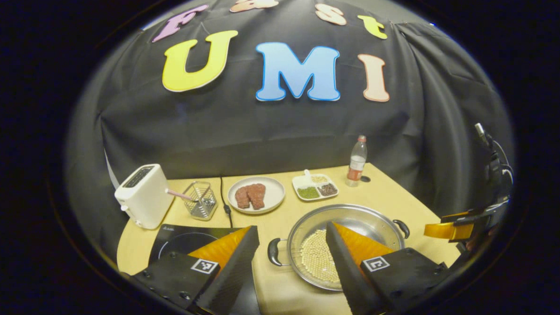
Q1. I'm trying to figure out how much farther back point column 242, row 156 is than point column 232, row 228. Any idea? Roughly is fine. Write numbers in words.
A1. Twelve inches.

Q2. Distance of point column 221, row 136 relative to point column 359, row 107? Roughly is fine. Write numbers in words.
A2. Twenty-six inches.

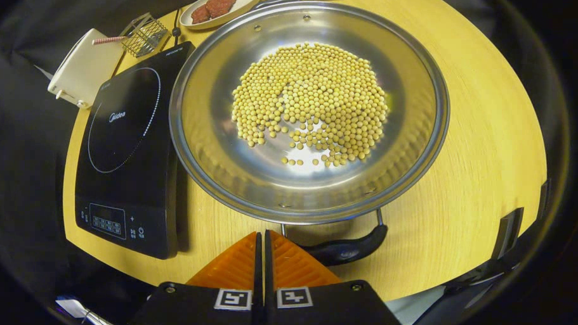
Q3. Distance of point column 132, row 204 relative to point column 238, row 51? Roughly is fine. Write numbers in words.
A3. Ten inches.

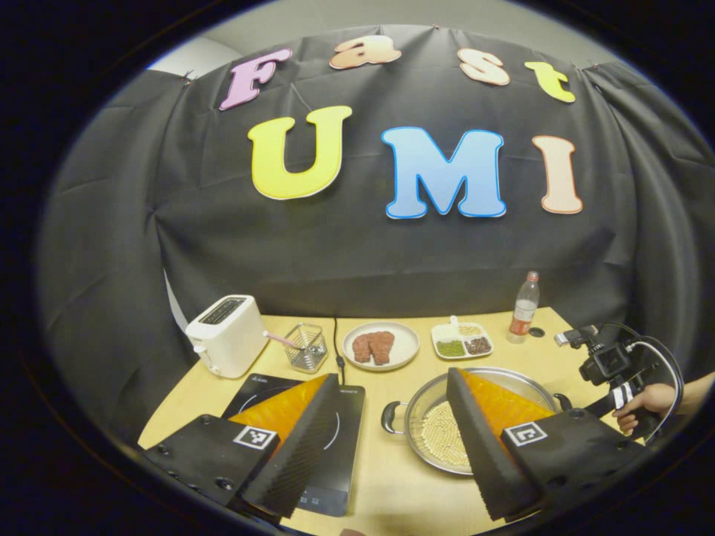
Q4. Distance of point column 188, row 314 relative to point column 445, row 113? Roughly is fine. Write numbers in words.
A4. Fifty-five inches.

